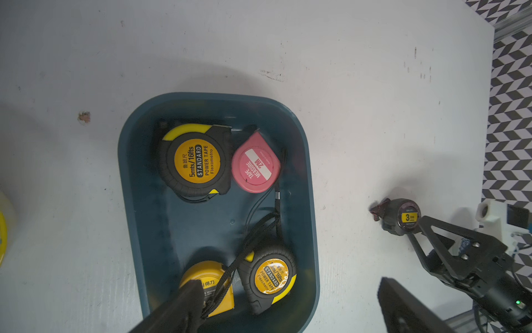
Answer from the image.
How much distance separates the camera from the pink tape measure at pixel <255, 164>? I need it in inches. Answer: 9.0 in.
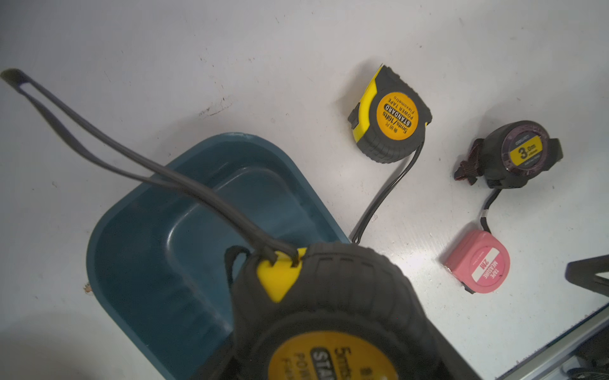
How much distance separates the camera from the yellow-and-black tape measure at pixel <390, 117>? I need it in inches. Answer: 7.9 in.
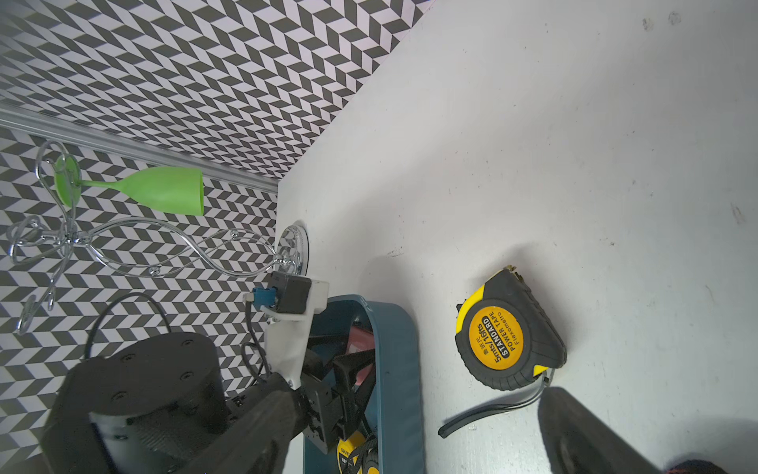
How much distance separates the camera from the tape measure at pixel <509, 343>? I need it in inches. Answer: 7.2 in.
